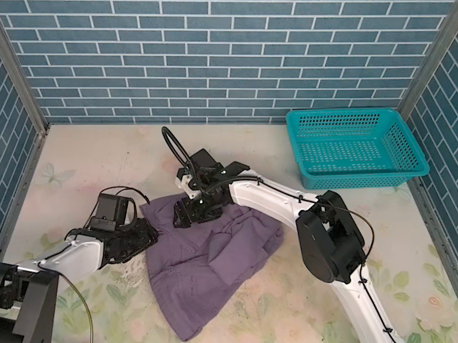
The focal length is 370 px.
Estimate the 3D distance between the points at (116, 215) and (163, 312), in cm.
25.0
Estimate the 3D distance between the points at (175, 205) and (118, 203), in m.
0.182
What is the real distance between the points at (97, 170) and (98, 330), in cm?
45.7
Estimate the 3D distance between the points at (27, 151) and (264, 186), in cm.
85.0
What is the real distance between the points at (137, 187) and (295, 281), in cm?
49.9
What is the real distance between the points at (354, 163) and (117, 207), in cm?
74.3
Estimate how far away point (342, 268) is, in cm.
60.4
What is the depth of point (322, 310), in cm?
85.9
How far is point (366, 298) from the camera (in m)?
0.626
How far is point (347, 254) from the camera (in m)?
0.610
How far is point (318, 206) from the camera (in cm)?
62.8
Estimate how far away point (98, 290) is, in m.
0.886
